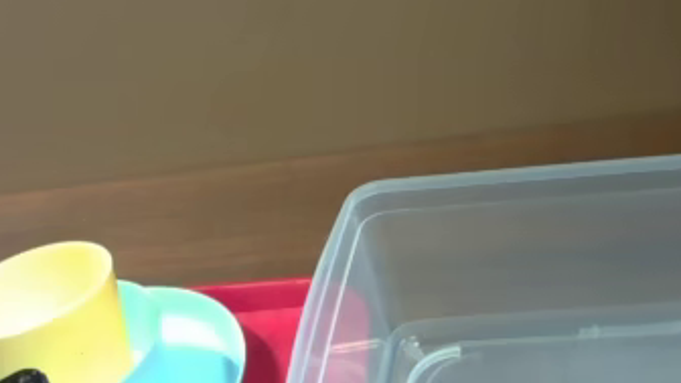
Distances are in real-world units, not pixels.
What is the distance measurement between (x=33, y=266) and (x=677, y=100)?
1.735 feet

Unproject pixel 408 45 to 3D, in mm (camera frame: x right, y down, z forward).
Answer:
(61, -129, 575)

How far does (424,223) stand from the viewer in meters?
0.334

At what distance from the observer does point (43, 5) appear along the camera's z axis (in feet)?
1.930

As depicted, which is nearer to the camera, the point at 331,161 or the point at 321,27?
the point at 321,27

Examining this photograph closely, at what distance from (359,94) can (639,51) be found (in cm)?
24.9

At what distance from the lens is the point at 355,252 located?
0.303 m

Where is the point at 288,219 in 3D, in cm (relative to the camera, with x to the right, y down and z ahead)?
(-4.1, 2.2, 53.4)

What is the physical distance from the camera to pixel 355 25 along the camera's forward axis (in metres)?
0.570

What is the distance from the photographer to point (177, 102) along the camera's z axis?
622 millimetres

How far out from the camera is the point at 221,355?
37.8cm

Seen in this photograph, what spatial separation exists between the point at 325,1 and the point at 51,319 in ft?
1.195

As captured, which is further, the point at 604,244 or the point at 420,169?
the point at 420,169

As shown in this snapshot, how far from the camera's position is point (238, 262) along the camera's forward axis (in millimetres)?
491

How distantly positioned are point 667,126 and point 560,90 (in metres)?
0.099

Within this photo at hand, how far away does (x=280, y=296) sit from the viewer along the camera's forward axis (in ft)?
1.406

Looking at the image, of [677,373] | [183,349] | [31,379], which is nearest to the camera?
[31,379]

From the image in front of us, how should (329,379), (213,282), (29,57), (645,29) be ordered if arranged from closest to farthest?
1. (329,379)
2. (213,282)
3. (645,29)
4. (29,57)

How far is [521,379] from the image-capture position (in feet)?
1.099

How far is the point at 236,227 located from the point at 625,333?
30.9 centimetres

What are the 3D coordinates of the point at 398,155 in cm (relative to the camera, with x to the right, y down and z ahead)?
(5.4, -3.4, 60.9)

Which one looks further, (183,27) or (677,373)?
(183,27)

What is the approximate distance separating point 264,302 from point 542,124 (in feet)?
1.043
